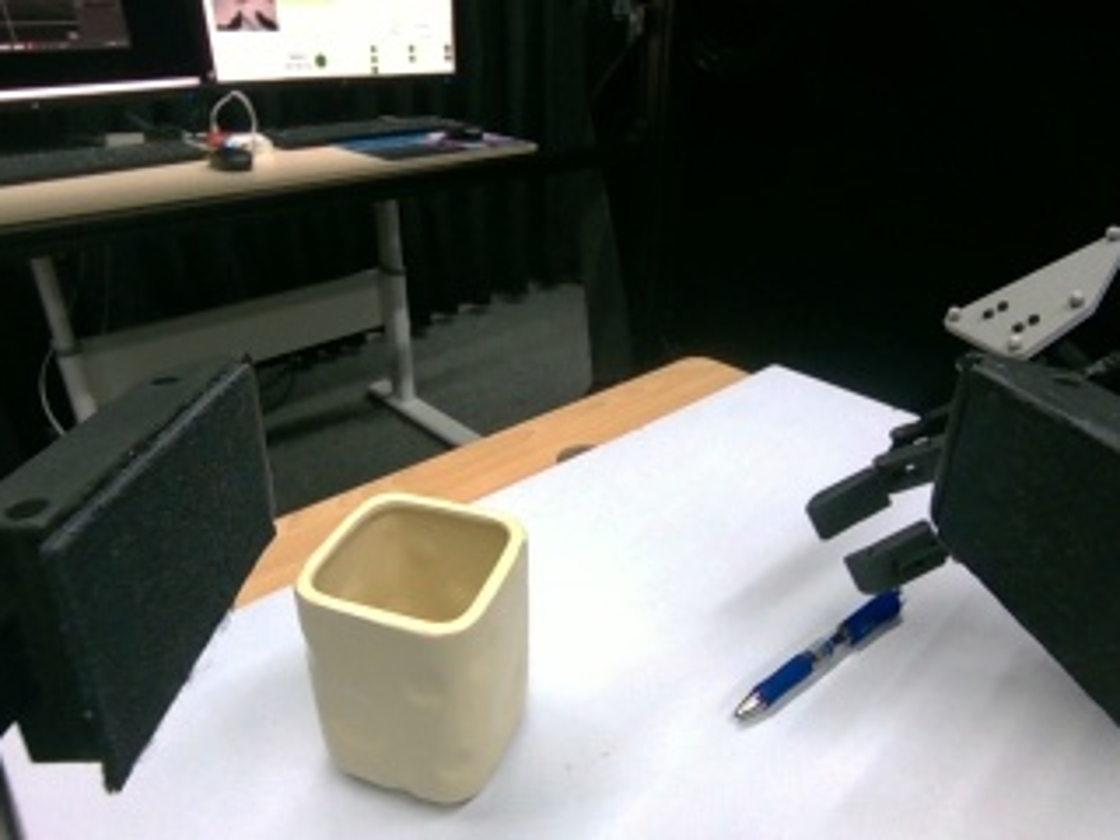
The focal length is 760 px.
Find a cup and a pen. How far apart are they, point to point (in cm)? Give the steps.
Cup: at (411, 586), depth ≈ 37.7 cm
Pen: at (876, 617), depth ≈ 42.6 cm
Offset in the image plane ≈ 25.4 cm
Depth offset = 42.6 - 37.7 = 4.9 cm
Straight-line distance = √(offset in the image plane² + depth offset²) = √(25.4² + 4.9²) = 25.9 cm
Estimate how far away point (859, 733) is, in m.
0.370
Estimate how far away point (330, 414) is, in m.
2.079
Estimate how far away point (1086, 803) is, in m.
0.333
